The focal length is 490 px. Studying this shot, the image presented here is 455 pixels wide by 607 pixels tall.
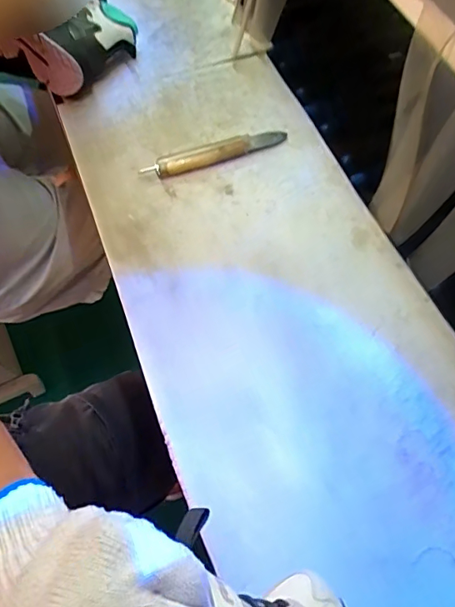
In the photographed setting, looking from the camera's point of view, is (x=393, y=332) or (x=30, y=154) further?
(x=30, y=154)

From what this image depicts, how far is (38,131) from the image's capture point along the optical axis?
891 millimetres

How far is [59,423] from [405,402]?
380 mm

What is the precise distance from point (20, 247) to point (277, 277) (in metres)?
0.44

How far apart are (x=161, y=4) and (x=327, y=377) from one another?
2.010 ft

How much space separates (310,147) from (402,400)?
1.067 feet

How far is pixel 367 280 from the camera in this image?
1.687 feet

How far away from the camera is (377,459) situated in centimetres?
43.4

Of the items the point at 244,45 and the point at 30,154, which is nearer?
the point at 244,45

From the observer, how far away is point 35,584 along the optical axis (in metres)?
0.19

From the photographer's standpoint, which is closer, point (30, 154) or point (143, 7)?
point (143, 7)

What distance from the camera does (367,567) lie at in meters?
0.40

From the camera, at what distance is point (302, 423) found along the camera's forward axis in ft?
1.48

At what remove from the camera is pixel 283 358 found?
478 millimetres

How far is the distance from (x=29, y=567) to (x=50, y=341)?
38.04 inches

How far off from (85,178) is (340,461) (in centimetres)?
39.6

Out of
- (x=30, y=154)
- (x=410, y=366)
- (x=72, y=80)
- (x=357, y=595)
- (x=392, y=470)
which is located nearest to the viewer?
(x=357, y=595)

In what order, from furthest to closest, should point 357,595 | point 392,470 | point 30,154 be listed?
point 30,154, point 392,470, point 357,595

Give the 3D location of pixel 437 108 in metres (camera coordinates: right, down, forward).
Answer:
(0.183, -0.169, 0.421)

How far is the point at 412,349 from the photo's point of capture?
1.580 ft

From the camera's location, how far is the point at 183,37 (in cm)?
72.6

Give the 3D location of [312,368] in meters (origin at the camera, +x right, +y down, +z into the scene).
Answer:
(0.084, 0.064, 0.475)

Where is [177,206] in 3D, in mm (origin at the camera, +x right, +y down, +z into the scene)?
(-58, -112, 560)
